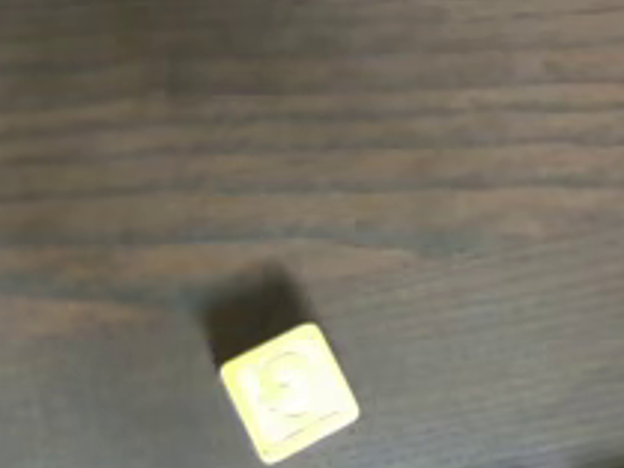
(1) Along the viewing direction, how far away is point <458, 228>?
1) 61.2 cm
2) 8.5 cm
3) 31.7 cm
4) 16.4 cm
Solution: 3)
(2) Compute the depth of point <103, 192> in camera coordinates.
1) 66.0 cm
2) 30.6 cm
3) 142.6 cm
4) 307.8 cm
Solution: 2)
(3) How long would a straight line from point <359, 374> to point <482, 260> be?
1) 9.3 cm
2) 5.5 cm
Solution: 2)
